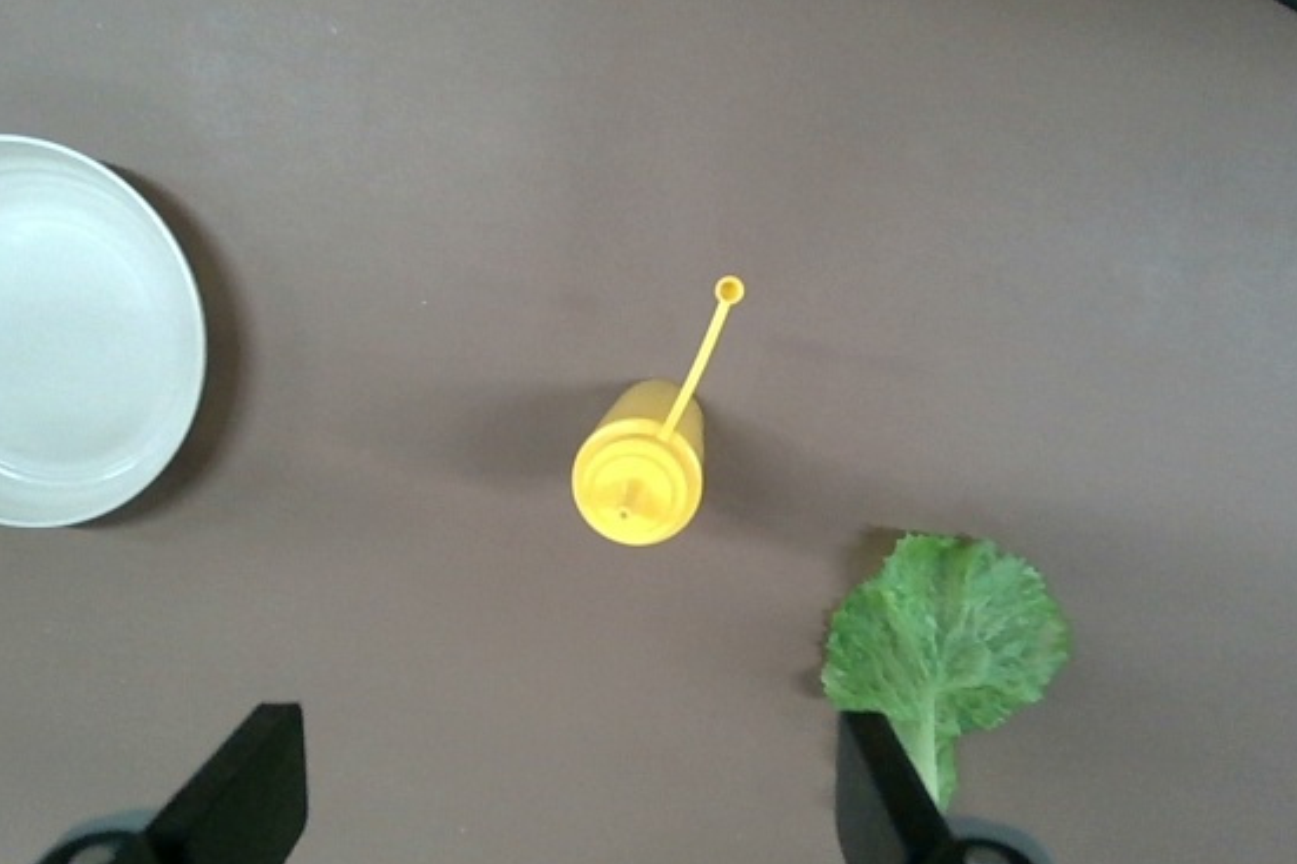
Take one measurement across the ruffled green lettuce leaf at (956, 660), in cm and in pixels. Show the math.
Real size ≈ 10.4 cm
Edge pixels: (862, 575), (1014, 712)
Size in pixels = √((1014 − 862)² + (712 − 575)²) = 205 px
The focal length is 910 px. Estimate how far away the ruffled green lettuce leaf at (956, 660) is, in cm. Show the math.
Distance from the camera = focal length × real size ÷ size in pixels = 910 × 10.4 ÷ 205 = 46.2 cm
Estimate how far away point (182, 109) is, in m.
0.465
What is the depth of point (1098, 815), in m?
0.482
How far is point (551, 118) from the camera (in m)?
0.453
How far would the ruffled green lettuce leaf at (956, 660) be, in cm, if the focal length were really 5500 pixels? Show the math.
Distance from the camera = focal length × real size ÷ size in pixels = 5500 × 10.4 ÷ 205 = 279.0 cm
